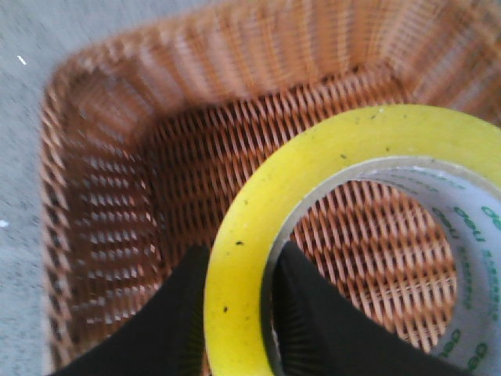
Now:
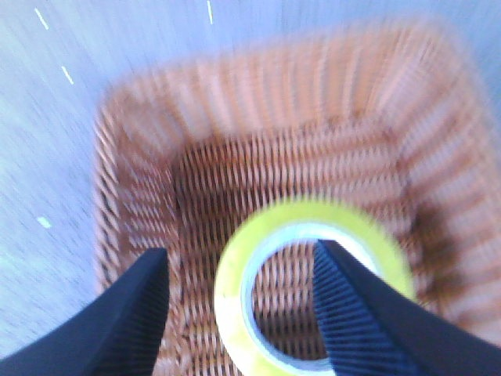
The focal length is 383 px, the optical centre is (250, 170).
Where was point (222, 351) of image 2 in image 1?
hidden
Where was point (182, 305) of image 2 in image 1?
hidden
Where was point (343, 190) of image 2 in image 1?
hidden
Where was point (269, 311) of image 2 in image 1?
hidden
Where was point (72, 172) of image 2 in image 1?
[33, 163]
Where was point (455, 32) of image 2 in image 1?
out of view
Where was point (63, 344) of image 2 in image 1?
on the gripper
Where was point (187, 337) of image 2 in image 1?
hidden
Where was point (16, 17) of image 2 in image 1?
out of view
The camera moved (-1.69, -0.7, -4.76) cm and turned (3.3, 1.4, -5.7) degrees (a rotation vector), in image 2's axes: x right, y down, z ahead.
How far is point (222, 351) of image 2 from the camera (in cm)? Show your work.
Match in image 1: hidden, so can't triangulate
Depth by eye ≈ 27.3 cm
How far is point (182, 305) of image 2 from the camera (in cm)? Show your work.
Match in image 1: hidden, so can't triangulate
Depth by eye ≈ 28.3 cm
